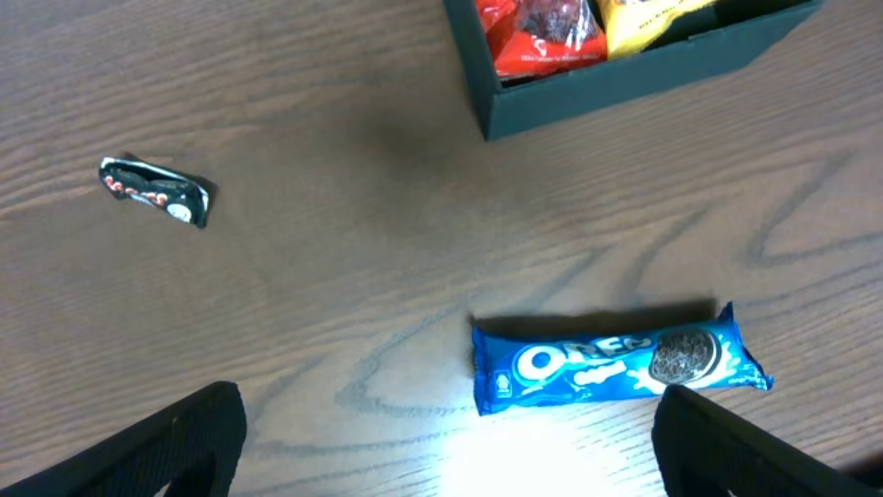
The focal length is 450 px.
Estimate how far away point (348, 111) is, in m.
0.342
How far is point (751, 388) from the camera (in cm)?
31.1
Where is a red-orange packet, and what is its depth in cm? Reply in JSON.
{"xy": [547, 40], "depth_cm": 28.2}
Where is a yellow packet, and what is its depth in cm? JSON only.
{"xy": [629, 26], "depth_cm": 28.6}
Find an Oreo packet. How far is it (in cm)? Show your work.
Location: (544, 372)
Endpoints: (476, 370), (743, 347)
Size in pixels = √((743 − 476)² + (370 − 347)²) = 268 px
Actual size ≈ 16.5 cm
Distance from the camera = focal length × actual size ÷ size in pixels = 450 × 16.5 ÷ 268 = 27.7 cm
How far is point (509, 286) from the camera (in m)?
0.324
